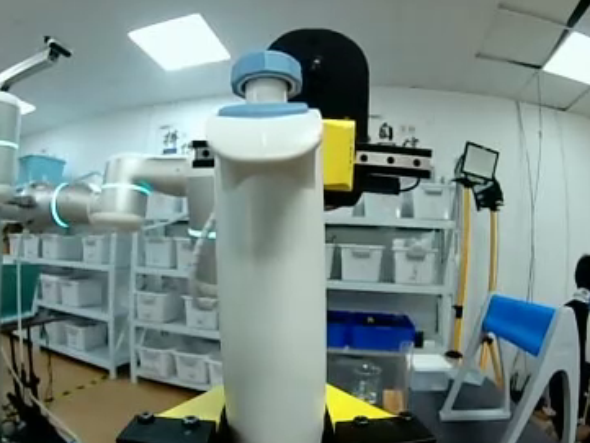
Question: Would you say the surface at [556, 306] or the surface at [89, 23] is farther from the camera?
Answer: The surface at [556, 306], I'd say.

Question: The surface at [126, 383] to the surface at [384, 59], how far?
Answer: Best guess: 10.8 ft.

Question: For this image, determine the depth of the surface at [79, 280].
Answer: It's roughly 8.9 ft from the lens.

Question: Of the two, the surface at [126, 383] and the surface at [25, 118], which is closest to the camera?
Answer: It looks like the surface at [126, 383] is nearer.

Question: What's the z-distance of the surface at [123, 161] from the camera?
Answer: Approximately 2.5 ft.

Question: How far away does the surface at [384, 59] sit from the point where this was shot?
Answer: About 8.0 ft.

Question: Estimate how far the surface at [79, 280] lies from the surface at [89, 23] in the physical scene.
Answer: It comes to 7.3 ft.

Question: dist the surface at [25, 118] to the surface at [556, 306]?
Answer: Roughly 19.8 ft in a straight line.

